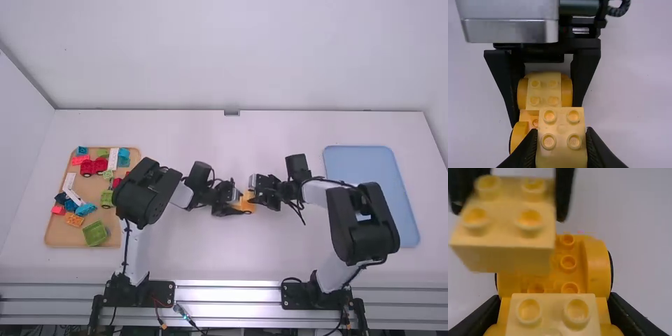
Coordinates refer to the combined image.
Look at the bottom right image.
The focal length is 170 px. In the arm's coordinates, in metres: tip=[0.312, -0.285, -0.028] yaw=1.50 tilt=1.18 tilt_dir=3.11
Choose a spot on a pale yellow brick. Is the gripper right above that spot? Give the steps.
Pale yellow brick: pixel (553, 316)
Where the gripper would land: (554, 303)
Gap right in the image ≈ 0.003 m
Gap up in the image ≈ -0.016 m
Image right, in the arm's axes = (cos(yaw), sin(yaw)) = (cos(1.50), sin(1.50)) = (0.071, 0.997)
Image up, in the arm's axes = (-sin(yaw), cos(yaw)) = (-0.997, 0.071)
Move = gap right × image right + gap up × image up = 0.003 × (0.071, 0.997) + (-0.016) × (-0.997, 0.071) = (0.016, 0.002) m
Target = tip + move = (0.312, -0.285) + (0.016, 0.002) = (0.328, -0.283) m
Distance to move = √(0.016² + 0.002²) = 0.016 m
Lined up (within 0.02 m)? 0.016 < 0.02, so yes
